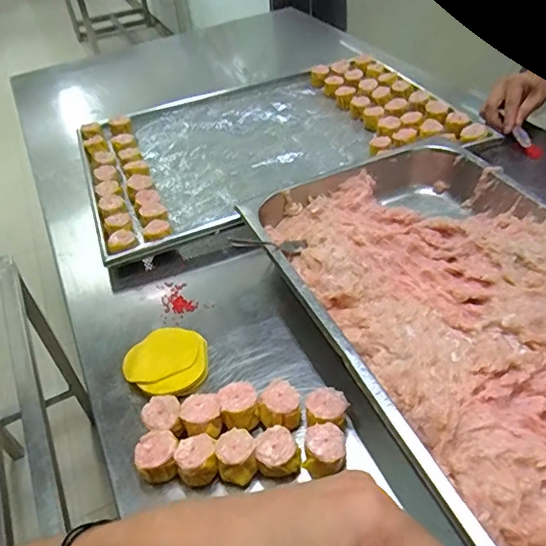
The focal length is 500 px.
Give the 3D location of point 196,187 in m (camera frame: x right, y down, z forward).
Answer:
(-0.123, -0.137, 0.802)

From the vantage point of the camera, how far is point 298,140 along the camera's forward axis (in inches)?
34.61

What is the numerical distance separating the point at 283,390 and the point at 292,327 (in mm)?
108

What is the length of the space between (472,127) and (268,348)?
50.1 cm

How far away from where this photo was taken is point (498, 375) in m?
0.454

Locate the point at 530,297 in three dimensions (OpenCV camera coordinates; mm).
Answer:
(266, 25, 517)

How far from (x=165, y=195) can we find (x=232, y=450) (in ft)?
1.531

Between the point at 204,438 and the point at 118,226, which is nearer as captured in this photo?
the point at 204,438

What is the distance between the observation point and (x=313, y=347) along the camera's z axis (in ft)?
1.784

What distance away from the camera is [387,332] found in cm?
48.7

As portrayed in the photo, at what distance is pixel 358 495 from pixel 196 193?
0.639 metres

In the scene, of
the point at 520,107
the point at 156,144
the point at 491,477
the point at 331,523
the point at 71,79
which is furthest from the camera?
the point at 71,79

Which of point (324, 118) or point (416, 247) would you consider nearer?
point (416, 247)

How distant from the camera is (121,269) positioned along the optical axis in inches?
26.32

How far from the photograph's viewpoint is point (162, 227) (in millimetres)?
680

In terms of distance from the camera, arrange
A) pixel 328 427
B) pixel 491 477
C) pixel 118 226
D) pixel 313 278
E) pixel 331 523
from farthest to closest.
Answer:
1. pixel 118 226
2. pixel 313 278
3. pixel 328 427
4. pixel 491 477
5. pixel 331 523

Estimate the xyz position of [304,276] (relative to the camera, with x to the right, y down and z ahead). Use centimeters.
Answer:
(3.5, 0.4, 56.4)

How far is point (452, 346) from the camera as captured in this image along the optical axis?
48.2 cm

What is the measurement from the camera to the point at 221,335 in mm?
570

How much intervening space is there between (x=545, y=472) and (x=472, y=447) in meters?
0.053

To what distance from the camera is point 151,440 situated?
0.449 metres

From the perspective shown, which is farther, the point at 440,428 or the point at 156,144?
the point at 156,144

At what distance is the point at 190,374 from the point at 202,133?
0.544 metres
